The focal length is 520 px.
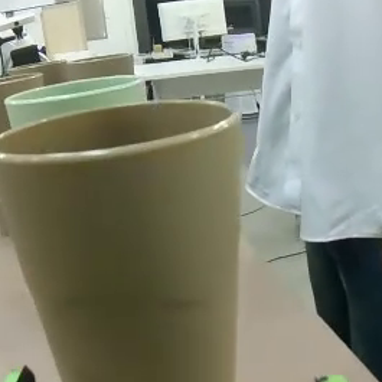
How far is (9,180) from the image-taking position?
0.475 feet

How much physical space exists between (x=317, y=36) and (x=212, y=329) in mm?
521

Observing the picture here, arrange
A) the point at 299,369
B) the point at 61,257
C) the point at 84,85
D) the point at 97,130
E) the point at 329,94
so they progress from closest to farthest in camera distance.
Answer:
the point at 61,257
the point at 97,130
the point at 299,369
the point at 84,85
the point at 329,94

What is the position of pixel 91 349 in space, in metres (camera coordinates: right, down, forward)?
(-0.032, 0.052, 0.161)

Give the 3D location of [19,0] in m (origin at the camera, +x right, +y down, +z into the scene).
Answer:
(-1.986, -2.287, 5.614)

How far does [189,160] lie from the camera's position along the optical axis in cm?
14.4

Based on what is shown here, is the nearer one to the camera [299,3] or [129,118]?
[129,118]

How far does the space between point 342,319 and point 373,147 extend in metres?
0.374

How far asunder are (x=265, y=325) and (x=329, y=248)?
0.478 m

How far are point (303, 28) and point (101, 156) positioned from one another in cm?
57.0

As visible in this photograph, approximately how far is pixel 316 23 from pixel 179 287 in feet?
1.752

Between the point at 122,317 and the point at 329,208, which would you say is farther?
the point at 329,208

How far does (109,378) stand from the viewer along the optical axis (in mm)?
165

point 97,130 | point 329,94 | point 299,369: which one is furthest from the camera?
point 329,94

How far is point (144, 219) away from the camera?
0.143 meters

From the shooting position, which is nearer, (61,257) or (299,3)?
(61,257)

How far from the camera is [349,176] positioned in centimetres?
63.6

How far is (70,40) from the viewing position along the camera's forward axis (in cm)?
253.1

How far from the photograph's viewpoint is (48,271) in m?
0.152

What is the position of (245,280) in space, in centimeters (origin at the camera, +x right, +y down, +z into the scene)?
(4.2, 6.7, 38.5)

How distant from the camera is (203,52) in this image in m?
5.661

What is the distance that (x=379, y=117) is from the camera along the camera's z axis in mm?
599

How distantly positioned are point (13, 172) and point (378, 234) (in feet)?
1.895
